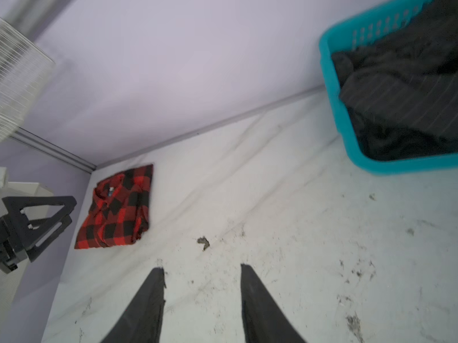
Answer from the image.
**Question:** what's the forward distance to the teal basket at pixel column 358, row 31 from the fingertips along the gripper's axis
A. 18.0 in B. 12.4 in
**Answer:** B

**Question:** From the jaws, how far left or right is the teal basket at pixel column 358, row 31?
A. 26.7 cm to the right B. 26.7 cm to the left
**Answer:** A

